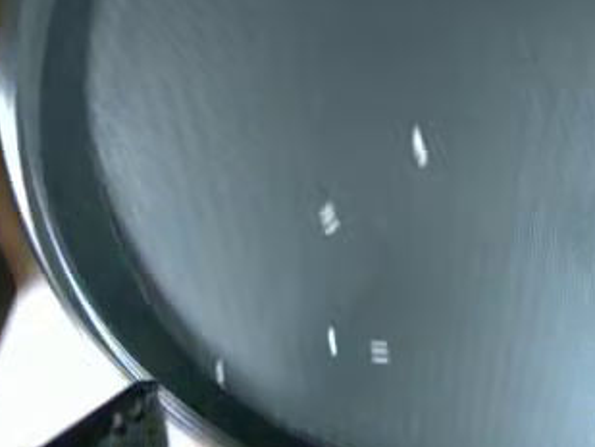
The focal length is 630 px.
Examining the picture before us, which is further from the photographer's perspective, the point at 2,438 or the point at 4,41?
the point at 2,438

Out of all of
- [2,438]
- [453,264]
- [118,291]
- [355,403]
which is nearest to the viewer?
[453,264]

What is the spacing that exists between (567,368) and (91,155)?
18.9cm

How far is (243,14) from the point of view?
0.161 m

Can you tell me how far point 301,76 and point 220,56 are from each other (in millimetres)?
22

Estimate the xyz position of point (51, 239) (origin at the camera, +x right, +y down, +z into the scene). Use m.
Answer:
(-0.076, 0.005, 0.209)

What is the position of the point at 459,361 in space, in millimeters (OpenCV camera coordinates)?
(64, 54, 242)

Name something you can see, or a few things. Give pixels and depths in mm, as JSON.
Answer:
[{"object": "large round black tray", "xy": [543, 131], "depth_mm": 170}]

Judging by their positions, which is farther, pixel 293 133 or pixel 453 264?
pixel 453 264

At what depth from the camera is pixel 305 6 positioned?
0.158m

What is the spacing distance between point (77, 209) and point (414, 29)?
12.2 centimetres

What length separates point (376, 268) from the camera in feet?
0.707

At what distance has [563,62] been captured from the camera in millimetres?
156

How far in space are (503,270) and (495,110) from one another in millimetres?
64

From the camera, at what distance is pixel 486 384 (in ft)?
0.821

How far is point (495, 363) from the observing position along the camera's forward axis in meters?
0.240

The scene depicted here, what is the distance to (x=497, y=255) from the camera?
0.203 metres

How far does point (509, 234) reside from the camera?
195mm
